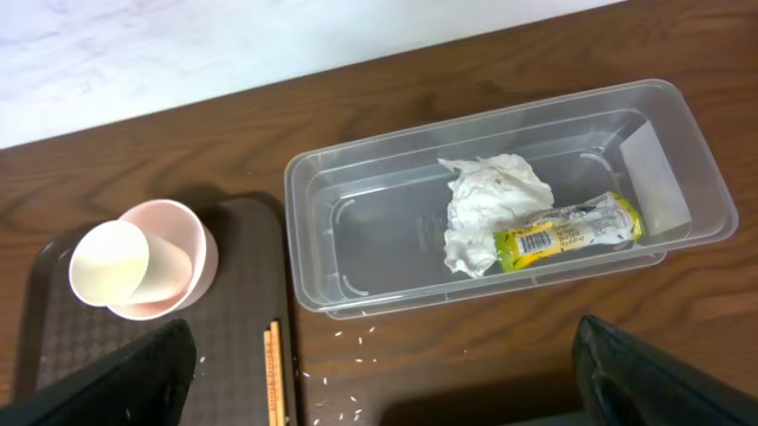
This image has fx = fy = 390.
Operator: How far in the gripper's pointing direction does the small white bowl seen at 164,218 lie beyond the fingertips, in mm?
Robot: It's 287 mm.
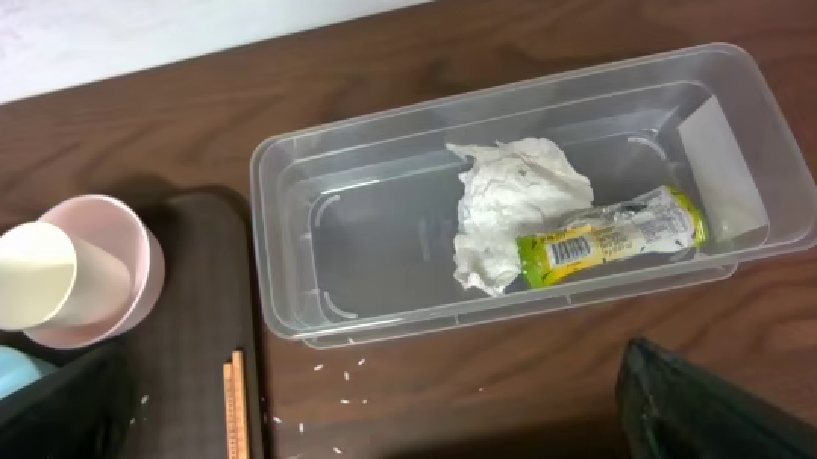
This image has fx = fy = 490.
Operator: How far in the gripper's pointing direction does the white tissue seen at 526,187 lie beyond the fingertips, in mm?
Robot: It's 267 mm.
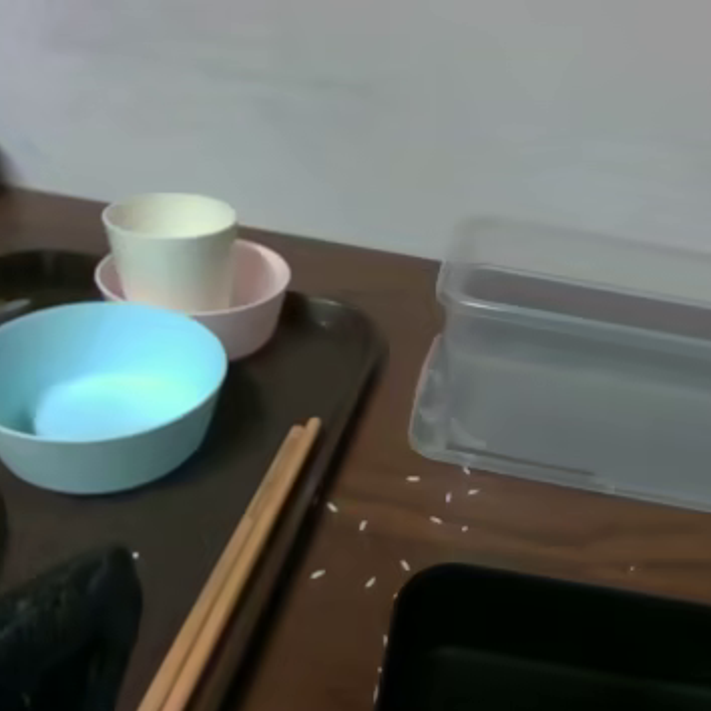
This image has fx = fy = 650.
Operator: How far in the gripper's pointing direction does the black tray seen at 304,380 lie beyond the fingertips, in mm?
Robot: It's 300 mm.
